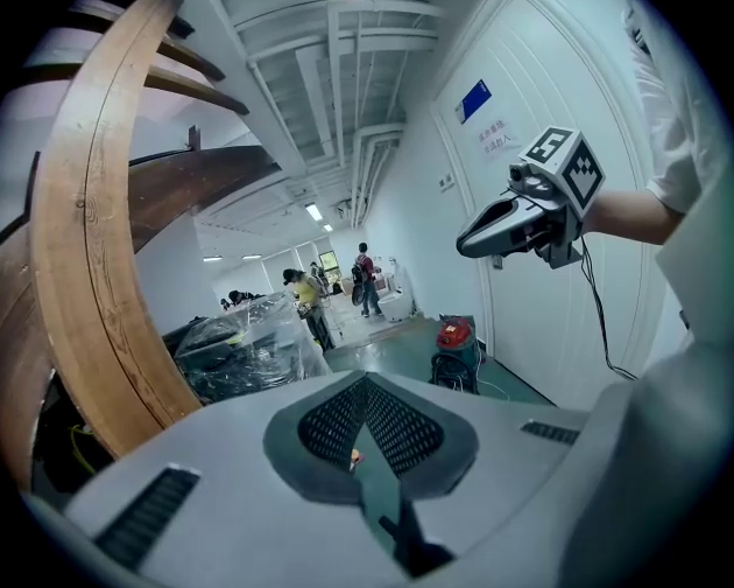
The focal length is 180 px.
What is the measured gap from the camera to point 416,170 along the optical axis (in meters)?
1.545

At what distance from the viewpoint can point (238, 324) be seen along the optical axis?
61.7 cm

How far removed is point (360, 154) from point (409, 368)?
239.8 cm

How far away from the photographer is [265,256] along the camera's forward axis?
4.482m

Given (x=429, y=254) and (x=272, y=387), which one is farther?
(x=429, y=254)

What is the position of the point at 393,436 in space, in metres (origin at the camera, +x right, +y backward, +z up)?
(0.015, -0.082, -0.080)

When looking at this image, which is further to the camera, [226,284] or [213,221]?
[226,284]

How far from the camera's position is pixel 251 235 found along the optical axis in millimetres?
3871

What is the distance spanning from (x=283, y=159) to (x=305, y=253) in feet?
10.918

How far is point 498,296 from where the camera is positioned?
3.583 feet

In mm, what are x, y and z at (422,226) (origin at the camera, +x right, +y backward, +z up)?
(662, -1964, 797)

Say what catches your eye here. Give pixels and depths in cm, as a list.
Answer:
- vacuum cleaner (454,338): 120.1 cm

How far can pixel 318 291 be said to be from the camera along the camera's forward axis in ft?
9.873

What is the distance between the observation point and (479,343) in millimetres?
1500

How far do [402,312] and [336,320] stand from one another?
5.176 ft

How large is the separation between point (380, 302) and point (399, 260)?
0.935 metres

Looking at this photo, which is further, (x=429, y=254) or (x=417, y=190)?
(x=429, y=254)

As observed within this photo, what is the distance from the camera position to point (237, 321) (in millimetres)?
642
